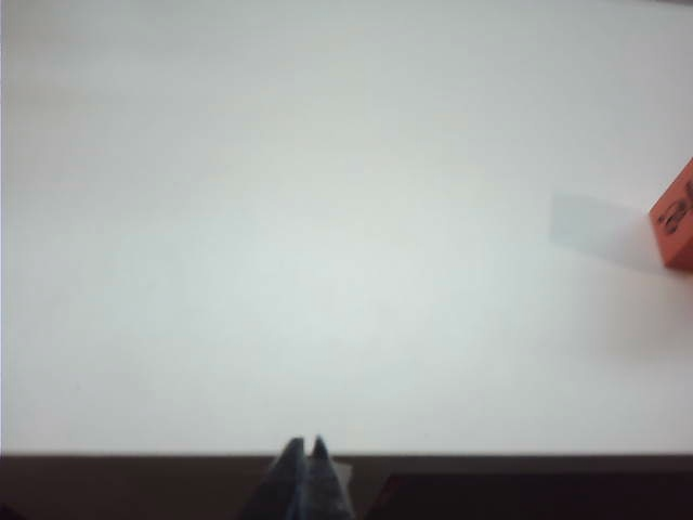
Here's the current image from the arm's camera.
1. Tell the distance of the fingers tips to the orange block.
29.8 centimeters
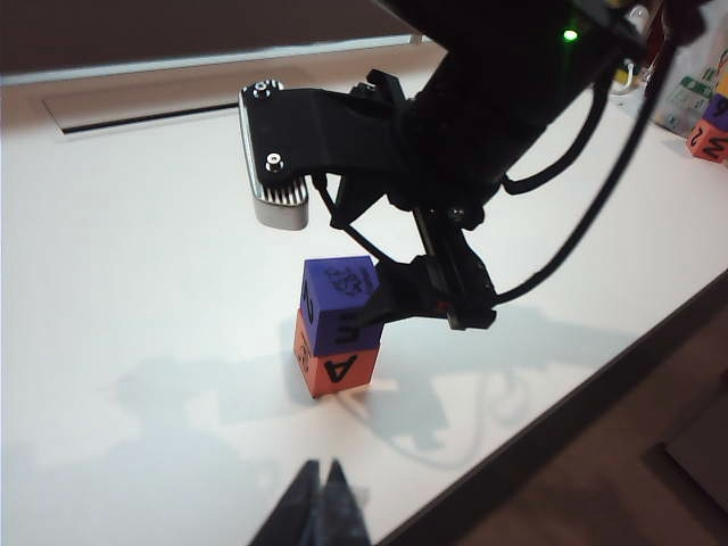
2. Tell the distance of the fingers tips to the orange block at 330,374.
30.3 centimeters
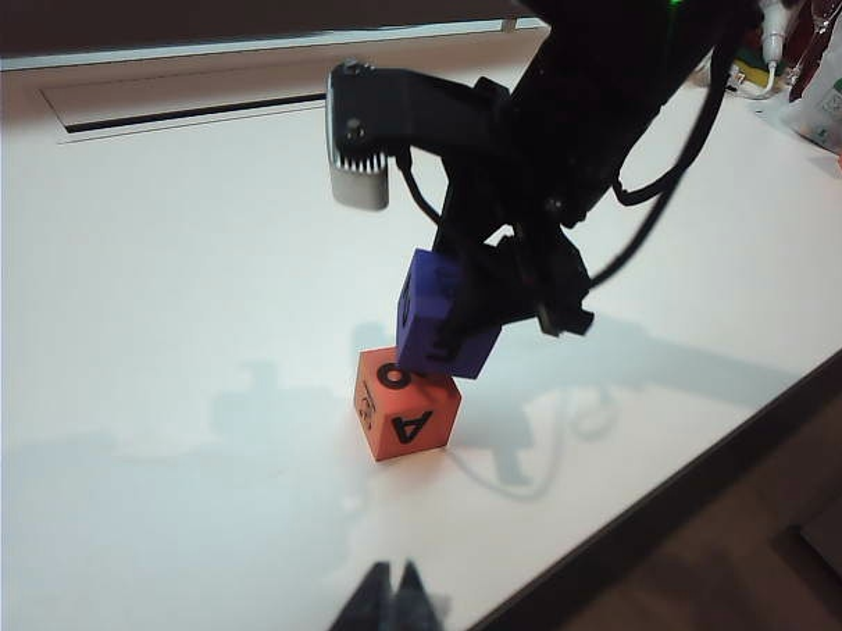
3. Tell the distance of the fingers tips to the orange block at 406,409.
28.1 centimeters
